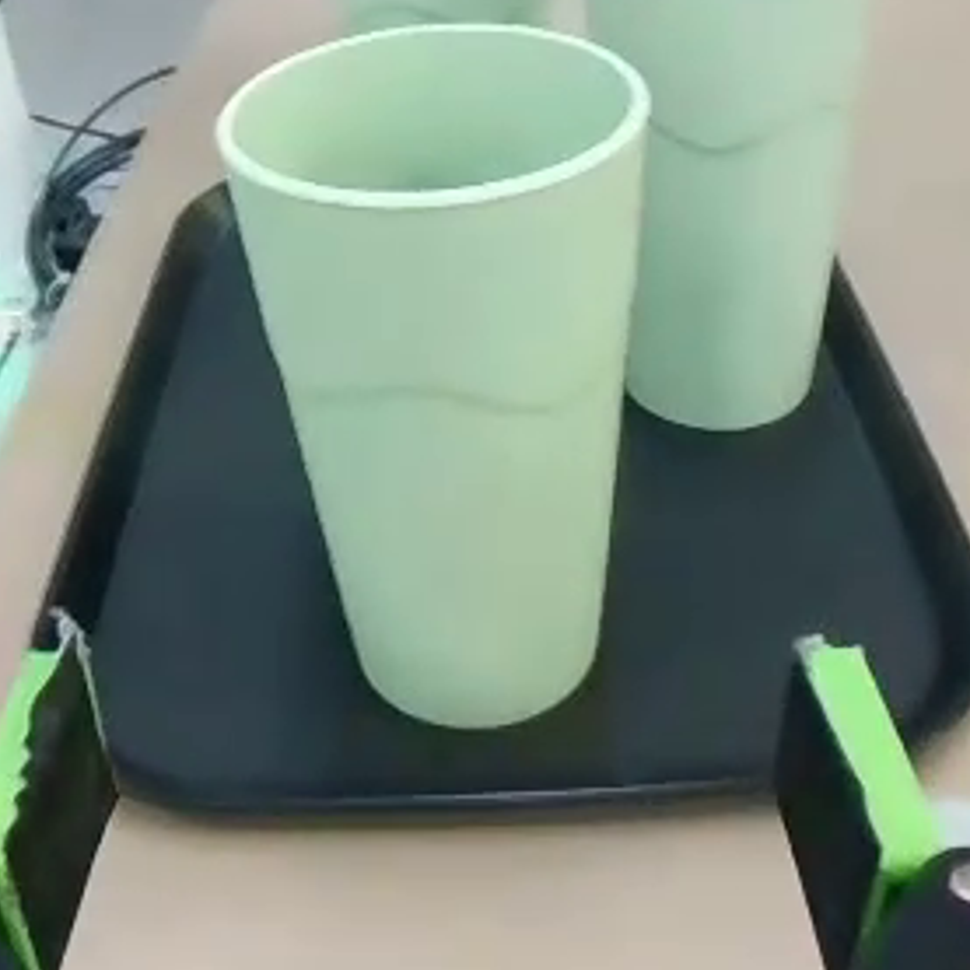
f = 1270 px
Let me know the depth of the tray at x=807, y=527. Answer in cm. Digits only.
36.3
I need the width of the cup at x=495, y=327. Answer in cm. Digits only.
7.2
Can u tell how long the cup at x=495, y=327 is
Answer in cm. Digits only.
16.6
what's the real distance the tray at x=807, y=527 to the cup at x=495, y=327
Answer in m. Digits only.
0.173
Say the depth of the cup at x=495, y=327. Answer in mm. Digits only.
235
